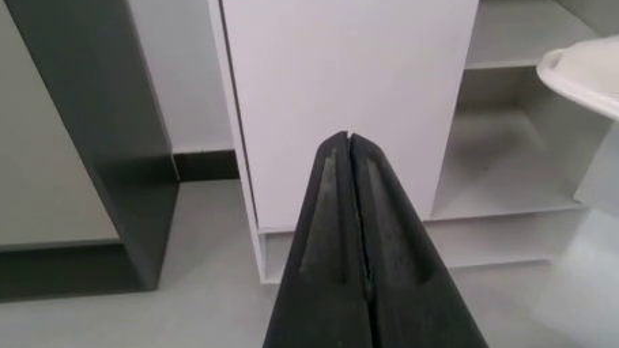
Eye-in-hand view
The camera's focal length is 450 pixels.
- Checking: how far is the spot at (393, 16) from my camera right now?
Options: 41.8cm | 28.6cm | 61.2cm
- 41.8cm
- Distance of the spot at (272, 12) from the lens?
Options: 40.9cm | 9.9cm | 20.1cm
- 40.9cm
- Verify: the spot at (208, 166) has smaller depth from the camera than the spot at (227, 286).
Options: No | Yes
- No
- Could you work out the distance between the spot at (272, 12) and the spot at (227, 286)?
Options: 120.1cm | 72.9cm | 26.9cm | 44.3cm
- 44.3cm
